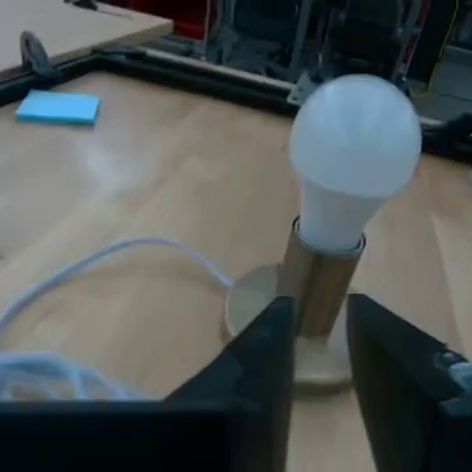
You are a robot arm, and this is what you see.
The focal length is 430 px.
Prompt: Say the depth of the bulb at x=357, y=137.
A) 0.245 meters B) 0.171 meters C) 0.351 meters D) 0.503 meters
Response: B) 0.171 meters

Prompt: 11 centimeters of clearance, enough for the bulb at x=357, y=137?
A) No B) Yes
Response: B) Yes

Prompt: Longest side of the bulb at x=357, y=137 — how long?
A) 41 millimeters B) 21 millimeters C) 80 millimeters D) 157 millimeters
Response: C) 80 millimeters

